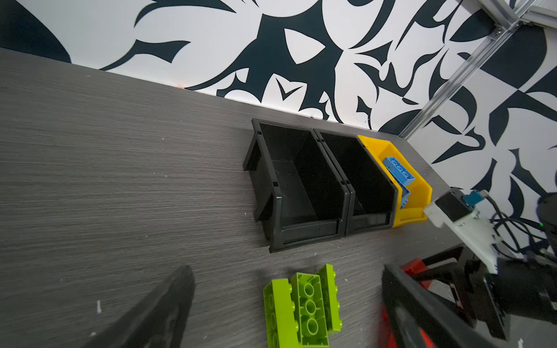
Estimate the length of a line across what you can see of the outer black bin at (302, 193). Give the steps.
Actual size ≈ 18.1 cm
Opposite edges: (284, 124), (310, 242)
Apparent size = √((310 − 284)² + (242 − 124)²) = 121 px
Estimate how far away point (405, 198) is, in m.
0.388
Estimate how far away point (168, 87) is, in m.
0.411
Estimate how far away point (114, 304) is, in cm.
17.2
